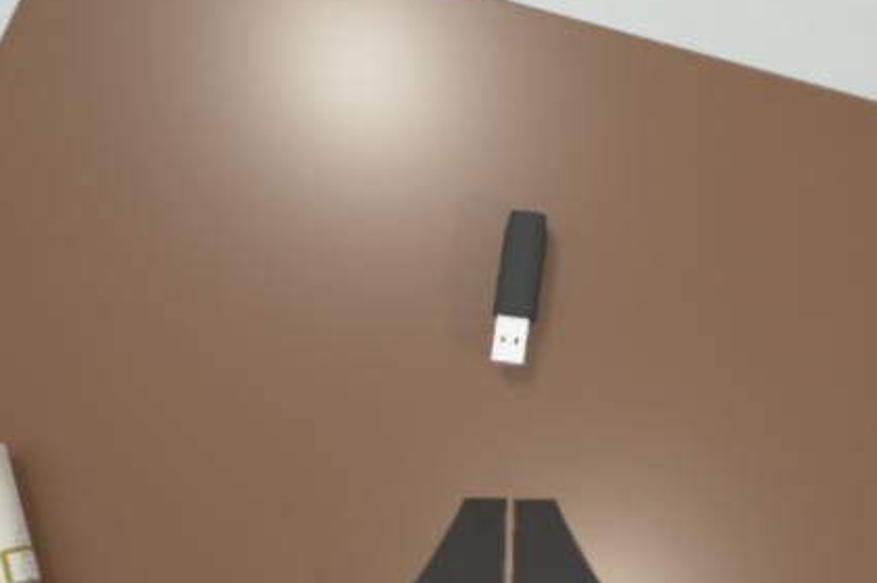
(1) Fingertips to the plug, what's the distance? [cm]
Solution: 14.4
(2) how much do we shift the wrist sideways to center the fingers on pixel (173,379)
[cm] Positive means right.
Solution: -9.4
(3) Along the approach direction, how far must the gripper still advance to reach pixel (173,379)? [cm]
Solution: 15.1
(4) How far apart are the fingertips and pixel (126,346)? [cm]
Solution: 19.1
(5) Pixel (680,375) — depth? [cm]
Solution: 26.3
